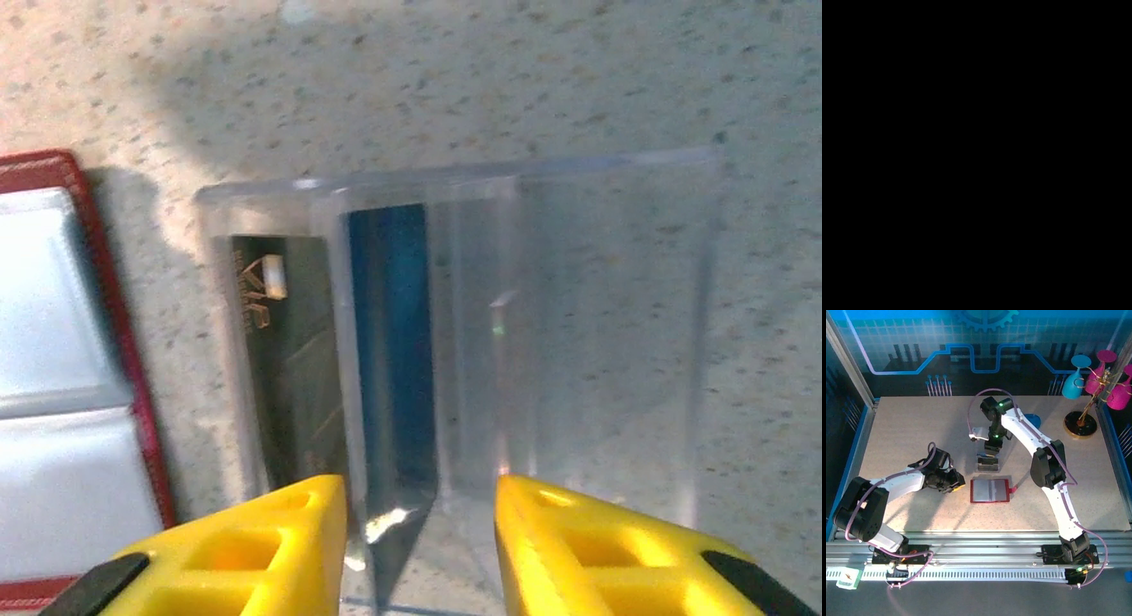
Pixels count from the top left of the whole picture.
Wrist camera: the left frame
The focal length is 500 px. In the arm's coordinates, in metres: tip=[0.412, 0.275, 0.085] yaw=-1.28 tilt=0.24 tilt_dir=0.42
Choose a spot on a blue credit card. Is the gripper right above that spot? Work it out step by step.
Blue credit card: pixel (392, 348)
Where the gripper would land: (425, 387)
Gap right in the picture ≈ -0.008 m
Gap up in the picture ≈ 0.015 m
Picture right, in the arm's axes = (cos(yaw), sin(yaw)) = (cos(-1.28), sin(-1.28)) = (0.287, -0.958)
Picture up, in the arm's axes = (-sin(yaw), cos(yaw)) = (0.958, 0.287)
Move = gap right * picture right + gap up * picture up = -0.008 * (0.287, -0.958) + 0.015 * (0.958, 0.287) = (0.012, 0.012) m
Goal = tip + move = (0.412, 0.275) + (0.012, 0.012) = (0.424, 0.287) m
Distance to move = sqrt(0.012^2 + 0.012^2) = 0.017 m
Lined up (within 0.02 m)? 0.017 < 0.02, so yes
